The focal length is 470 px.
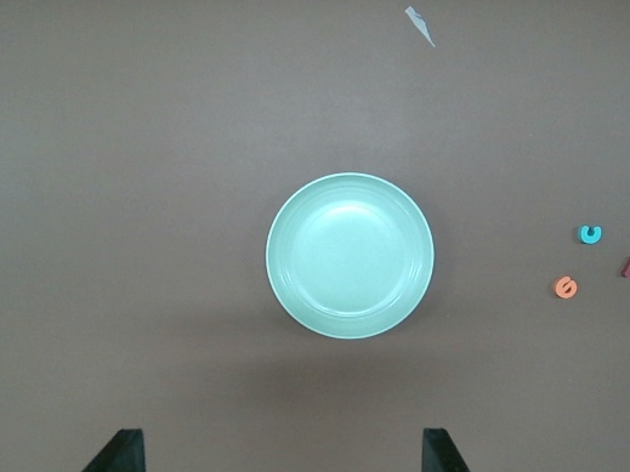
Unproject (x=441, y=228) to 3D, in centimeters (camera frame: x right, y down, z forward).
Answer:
(15.4, -0.9, 57.4)

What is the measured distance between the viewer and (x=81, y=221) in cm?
58.0

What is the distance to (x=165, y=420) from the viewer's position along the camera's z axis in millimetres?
594

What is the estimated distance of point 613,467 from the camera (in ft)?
1.931

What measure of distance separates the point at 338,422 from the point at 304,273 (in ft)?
0.655

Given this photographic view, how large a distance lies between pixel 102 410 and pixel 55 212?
259 mm

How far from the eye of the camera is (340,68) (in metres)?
0.565

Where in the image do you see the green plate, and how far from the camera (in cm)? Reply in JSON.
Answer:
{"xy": [350, 256], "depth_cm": 56.9}

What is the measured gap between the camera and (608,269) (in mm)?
574

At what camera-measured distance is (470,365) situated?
584 millimetres

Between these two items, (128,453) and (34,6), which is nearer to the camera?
(128,453)

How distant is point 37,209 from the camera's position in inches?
22.83

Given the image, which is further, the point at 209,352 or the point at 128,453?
the point at 209,352

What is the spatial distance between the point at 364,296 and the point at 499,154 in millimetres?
235

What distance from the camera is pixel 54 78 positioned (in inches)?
22.44

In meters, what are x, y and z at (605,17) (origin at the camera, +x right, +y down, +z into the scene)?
(0.337, -0.254, 0.557)

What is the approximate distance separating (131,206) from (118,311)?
13.3 centimetres
